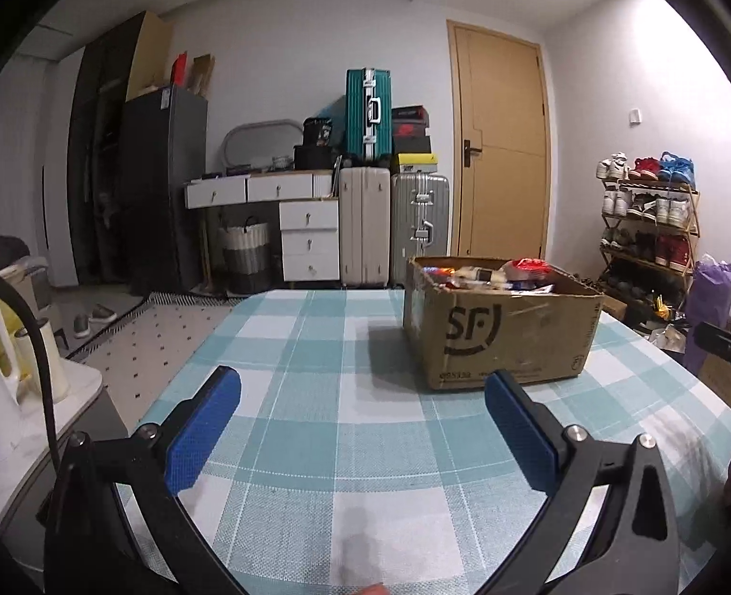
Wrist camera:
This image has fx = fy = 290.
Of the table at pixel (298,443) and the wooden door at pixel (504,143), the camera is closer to the table.
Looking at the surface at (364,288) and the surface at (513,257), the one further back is the surface at (513,257).
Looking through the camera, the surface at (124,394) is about 78 cm away.
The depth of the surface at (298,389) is 28 cm.
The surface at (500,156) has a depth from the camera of 201 cm.
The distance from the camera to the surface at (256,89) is 171 cm.
